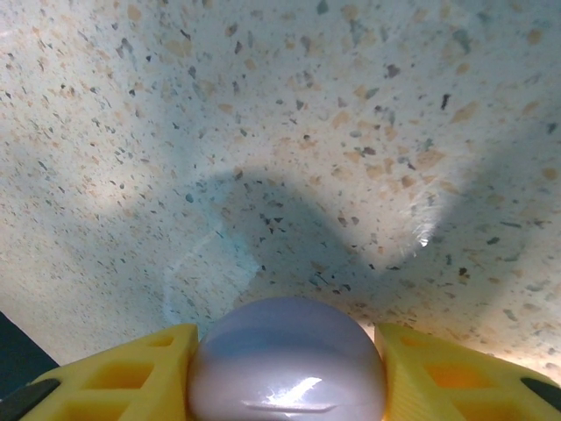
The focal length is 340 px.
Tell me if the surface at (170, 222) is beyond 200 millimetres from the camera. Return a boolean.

False

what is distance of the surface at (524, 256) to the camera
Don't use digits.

Sixty-five millimetres.

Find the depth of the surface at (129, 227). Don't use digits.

One hundred thirty-seven millimetres.

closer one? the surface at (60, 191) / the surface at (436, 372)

The surface at (436, 372).

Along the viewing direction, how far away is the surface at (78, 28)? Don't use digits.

Eighty-seven millimetres.

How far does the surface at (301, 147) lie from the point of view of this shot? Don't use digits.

Seventy-five millimetres.

